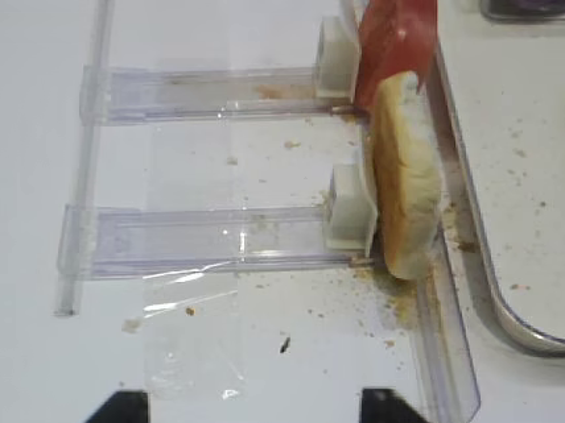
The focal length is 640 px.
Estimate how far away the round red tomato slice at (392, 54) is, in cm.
32.5
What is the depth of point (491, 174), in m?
0.339
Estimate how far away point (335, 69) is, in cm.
34.8
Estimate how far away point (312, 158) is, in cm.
35.2
